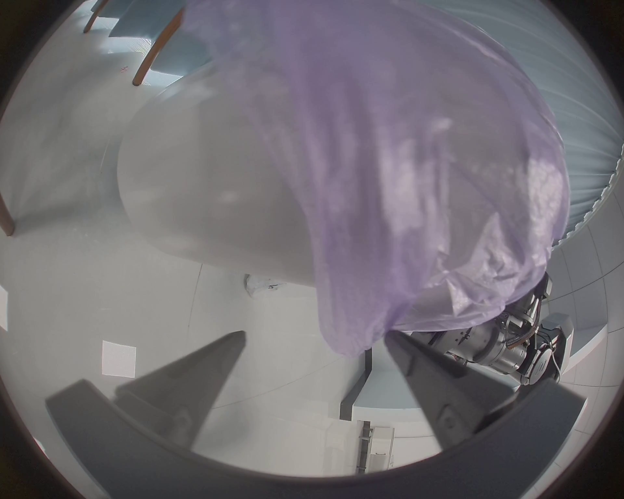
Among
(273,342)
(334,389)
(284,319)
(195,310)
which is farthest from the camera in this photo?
(334,389)

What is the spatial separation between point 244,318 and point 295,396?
44.7 centimetres

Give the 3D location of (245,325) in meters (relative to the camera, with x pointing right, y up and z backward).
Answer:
(-0.196, -0.224, -0.454)

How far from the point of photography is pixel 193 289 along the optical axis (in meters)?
0.33

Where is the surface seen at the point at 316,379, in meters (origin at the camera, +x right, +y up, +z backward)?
(0.025, -0.675, -0.746)

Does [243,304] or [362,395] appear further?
[362,395]

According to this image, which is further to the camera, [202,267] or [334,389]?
[334,389]

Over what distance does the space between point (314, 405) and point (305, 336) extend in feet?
1.35

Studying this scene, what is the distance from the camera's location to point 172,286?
0.949ft

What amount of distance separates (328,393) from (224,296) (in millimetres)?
923

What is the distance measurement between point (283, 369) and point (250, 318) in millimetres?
271

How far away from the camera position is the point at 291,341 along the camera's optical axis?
25.05 inches

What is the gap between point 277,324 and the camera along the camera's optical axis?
0.58 metres

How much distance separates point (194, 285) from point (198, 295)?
0.03 m

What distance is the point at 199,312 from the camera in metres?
0.33

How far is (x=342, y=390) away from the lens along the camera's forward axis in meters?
1.02

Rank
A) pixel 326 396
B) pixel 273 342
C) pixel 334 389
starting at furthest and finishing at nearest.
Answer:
pixel 334 389 > pixel 326 396 > pixel 273 342

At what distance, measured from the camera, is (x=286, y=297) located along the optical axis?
0.67 metres

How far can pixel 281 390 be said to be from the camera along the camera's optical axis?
51.2 centimetres

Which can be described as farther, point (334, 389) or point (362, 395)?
point (362, 395)

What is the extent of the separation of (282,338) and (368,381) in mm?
1437

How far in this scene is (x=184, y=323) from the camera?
29.5 centimetres

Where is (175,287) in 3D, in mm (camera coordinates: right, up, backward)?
(-293, -81, -296)
